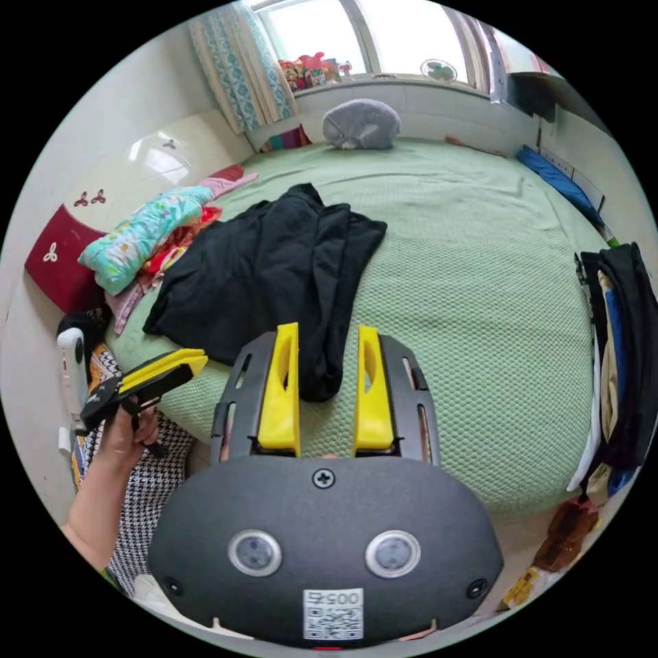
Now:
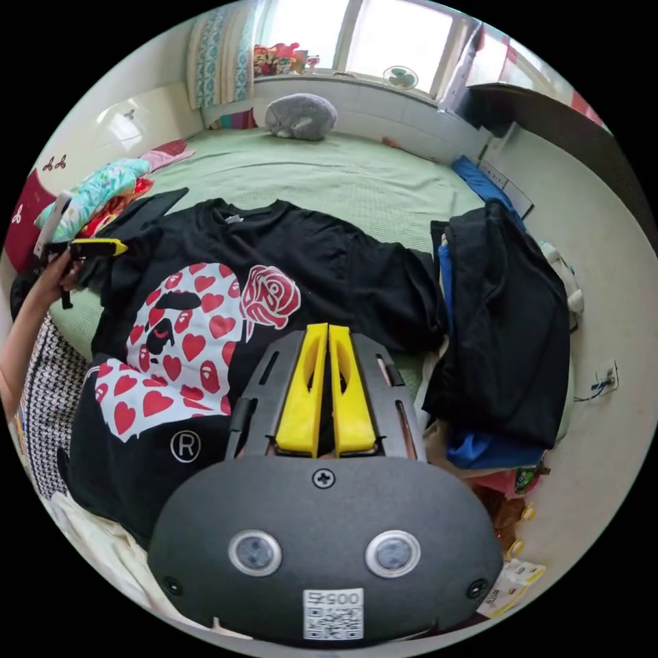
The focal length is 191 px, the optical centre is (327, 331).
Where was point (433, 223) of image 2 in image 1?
[582, 255]
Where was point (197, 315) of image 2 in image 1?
hidden
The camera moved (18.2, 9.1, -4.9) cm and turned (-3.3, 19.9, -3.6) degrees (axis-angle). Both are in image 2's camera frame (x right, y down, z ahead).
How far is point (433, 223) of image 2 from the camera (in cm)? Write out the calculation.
Match in image 1: (582, 255)
Lens distortion: too large to triangulate
Depth ≈ 30.3 cm
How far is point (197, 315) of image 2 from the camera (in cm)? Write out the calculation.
Match in image 1: hidden, so can't triangulate
Depth ≈ 24.7 cm
